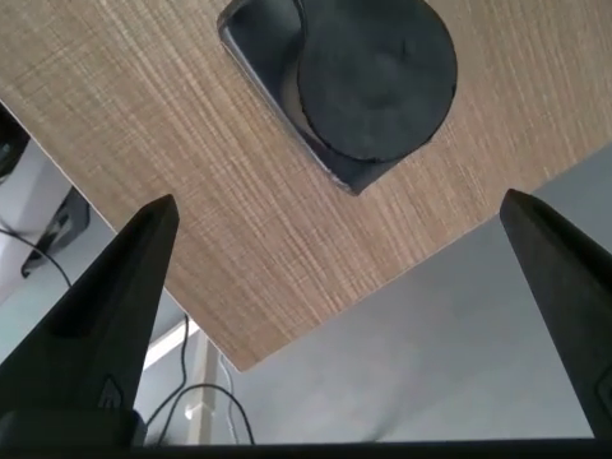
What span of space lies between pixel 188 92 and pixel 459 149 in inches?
6.10

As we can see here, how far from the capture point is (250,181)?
0.737ft

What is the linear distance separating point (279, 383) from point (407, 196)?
3.494ft

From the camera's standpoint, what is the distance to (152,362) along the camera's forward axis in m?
1.10

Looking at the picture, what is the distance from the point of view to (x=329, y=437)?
1.29m

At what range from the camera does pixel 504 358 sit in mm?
1357

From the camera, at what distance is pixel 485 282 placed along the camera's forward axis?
1.25 metres

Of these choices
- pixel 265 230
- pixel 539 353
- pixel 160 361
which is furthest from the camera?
pixel 539 353

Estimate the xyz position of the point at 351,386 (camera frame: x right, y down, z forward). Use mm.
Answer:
(136, 475, 1256)

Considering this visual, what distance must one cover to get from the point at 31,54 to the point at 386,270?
0.22 m

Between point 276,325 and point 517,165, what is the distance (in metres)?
0.18

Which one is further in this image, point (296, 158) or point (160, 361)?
point (160, 361)

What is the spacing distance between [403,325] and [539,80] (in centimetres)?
106.9

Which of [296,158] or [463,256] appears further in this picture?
[463,256]

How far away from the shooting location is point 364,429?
4.325ft

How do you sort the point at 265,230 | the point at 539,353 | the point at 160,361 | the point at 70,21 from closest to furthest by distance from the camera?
the point at 70,21 → the point at 265,230 → the point at 160,361 → the point at 539,353

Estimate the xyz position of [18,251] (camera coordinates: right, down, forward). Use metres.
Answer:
(-0.545, 0.042, 0.780)

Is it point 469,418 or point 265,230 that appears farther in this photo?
point 469,418

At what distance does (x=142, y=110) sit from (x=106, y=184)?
42 mm

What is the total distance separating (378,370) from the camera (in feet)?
4.13

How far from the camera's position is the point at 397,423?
134.3 centimetres

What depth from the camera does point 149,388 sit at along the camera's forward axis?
1.14 m

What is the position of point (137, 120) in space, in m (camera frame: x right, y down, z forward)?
(-0.083, -0.054, 0.203)
